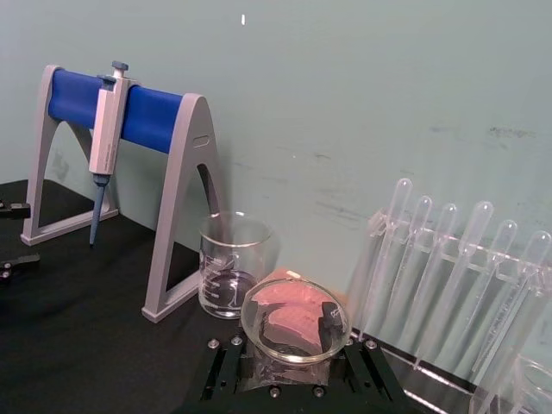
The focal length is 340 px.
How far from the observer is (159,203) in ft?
1.976

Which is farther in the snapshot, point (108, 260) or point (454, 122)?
point (108, 260)

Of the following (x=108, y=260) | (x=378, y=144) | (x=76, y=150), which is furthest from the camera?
(x=76, y=150)

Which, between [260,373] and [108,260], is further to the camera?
[108,260]

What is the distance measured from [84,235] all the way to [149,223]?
0.356ft

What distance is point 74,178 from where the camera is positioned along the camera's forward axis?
2.383 ft

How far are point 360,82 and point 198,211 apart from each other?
32.1 cm

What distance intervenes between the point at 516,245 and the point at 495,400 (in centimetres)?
16.3

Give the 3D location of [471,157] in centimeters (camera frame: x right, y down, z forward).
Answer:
(19.3, -4.9, 32.9)

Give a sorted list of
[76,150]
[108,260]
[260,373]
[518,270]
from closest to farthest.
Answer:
[260,373] < [518,270] < [108,260] < [76,150]

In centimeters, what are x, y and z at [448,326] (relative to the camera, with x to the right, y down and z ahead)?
(20.2, 13.8, 39.0)

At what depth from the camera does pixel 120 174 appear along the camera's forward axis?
638 mm

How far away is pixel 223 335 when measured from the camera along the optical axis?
42.0 centimetres

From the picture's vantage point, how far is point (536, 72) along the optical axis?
11.19 inches

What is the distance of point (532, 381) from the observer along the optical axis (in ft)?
1.083

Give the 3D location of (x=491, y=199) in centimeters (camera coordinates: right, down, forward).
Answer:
(21.3, -0.7, 33.0)

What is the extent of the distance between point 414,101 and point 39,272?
53.6cm

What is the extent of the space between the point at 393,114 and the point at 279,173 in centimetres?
16.2

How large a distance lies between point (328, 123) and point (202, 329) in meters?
0.295

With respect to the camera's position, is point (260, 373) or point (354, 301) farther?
point (354, 301)

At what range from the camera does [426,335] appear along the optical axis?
1.336 feet

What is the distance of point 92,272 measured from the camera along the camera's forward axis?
49.5cm

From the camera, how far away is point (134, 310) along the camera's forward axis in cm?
43.8
